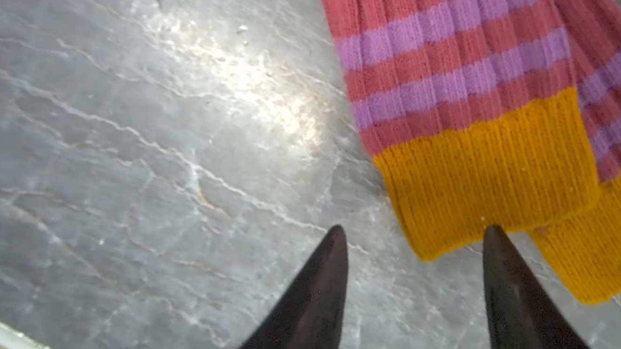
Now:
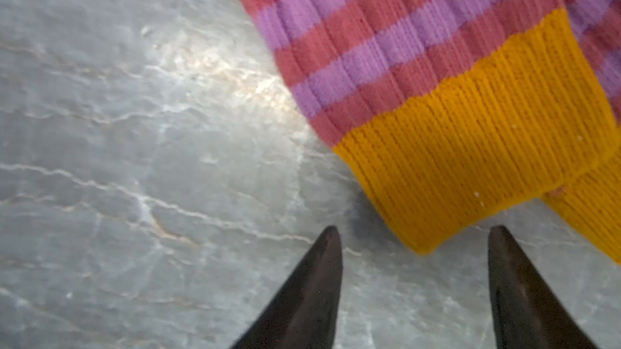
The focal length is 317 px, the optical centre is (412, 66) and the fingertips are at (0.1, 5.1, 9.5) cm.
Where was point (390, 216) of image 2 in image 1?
[406, 224]
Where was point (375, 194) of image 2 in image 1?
[399, 202]
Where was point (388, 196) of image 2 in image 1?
[409, 206]
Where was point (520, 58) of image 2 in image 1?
[537, 118]
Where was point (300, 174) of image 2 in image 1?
[335, 174]
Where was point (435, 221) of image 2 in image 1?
[443, 234]
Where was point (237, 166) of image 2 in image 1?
[284, 155]
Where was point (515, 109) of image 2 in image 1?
[526, 156]
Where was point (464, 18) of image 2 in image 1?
[502, 78]
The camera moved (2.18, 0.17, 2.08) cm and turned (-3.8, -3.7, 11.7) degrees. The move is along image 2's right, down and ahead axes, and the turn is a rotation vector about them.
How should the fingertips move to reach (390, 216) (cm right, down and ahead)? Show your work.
Match in image 1: (406, 224)
Lens distortion: small
Corrected for the turn = (406, 224) rotated by (3.8, 3.7, -11.7) degrees = (455, 195)
Disparity in x = 455 - 390 = 65 px
Pixels from centre = 455 - 412 = 43 px
Depth = (focal length * move right - pixels from centre * move ahead) / disparity = (317 * 2.18 - 43 * 2.08) / 65 = (691.06 - 89.44) / 65 = 601.62 / 65 = 9.3 cm
Right of the camera ~ -0.6 cm
Down from the camera ~ 4.1 cm
From the fingertips = (right, down, depth) - fingertips = (-0.6, 4.1, 9.3) - (0.1, 5.1, 9.5) = (-0.7, -1.0, -0.2) cm
Between the fingers? yes
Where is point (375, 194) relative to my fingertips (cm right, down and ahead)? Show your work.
Match in image 1: (399, 202)
Lens distortion: small
Corrected for the turn = (399, 202) rotated by (3.8, 3.7, -11.7) degrees = (445, 176)
Disparity in x = 445 - 375 = 70 px
Pixels from centre = 445 - 412 = 33 px
Depth = (focal length * move right - pixels from centre * move ahead) / disparity = (317 * 2.18 - 33 * 2.08) / 70 = (691.06 - 68.64) / 70 = 622.42 / 70 = 8.9 cm
Right of the camera ~ -1.0 cm
Down from the camera ~ 3.3 cm
From the fingertips = (right, down, depth) - fingertips = (-1.0, 3.3, 8.9) - (0.1, 5.1, 9.5) = (-1.1, -1.8, -0.6) cm
Between the fingers? no
